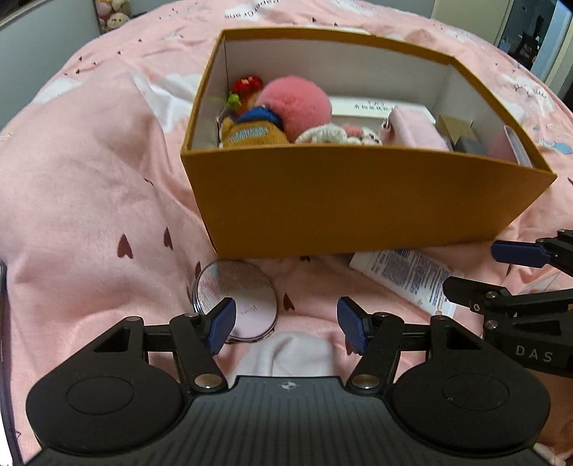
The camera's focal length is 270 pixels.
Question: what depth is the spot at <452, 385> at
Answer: I'd say 5.0cm.

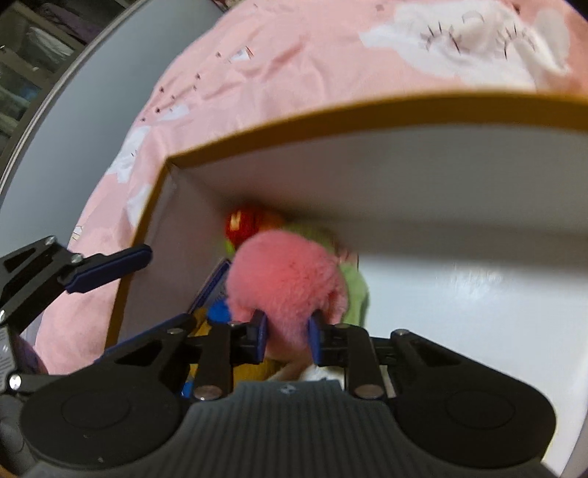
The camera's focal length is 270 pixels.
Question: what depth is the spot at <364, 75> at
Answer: I'd say 20.4cm.

